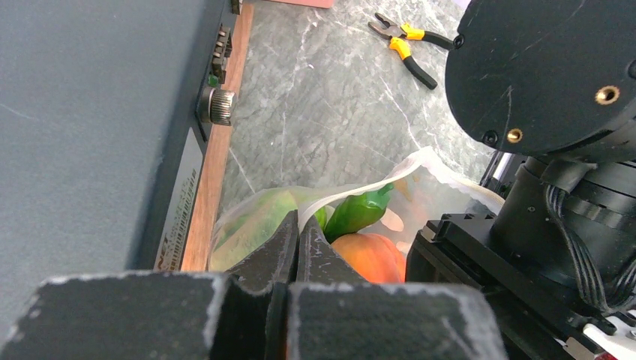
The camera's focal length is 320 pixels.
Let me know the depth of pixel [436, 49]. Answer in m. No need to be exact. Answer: Maybe 0.49 metres.
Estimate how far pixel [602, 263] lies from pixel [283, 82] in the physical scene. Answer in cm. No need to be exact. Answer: It's about 38 centimetres.
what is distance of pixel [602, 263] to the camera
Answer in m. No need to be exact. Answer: Roughly 0.13 metres.
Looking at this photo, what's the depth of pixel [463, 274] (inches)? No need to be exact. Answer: Pixel [463, 274] sits about 6 inches away.
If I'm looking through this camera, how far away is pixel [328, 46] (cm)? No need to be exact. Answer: Somewhere near 46 centimetres.
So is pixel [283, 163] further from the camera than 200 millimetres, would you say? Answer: Yes.
